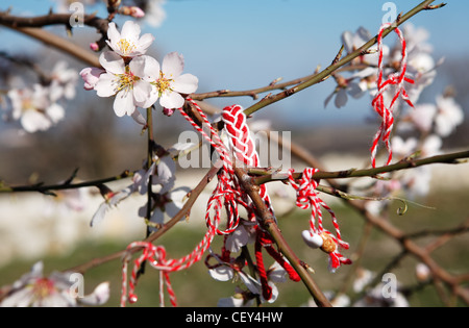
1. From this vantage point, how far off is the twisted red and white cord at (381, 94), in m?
about 0.42 m
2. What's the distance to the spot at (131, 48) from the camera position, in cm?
about 42 cm
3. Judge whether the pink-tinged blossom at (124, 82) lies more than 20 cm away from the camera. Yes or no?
yes
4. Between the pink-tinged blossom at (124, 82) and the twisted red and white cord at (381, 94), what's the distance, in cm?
about 15 cm
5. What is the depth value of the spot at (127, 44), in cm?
about 42 cm
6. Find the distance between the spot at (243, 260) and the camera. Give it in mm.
about 427 mm
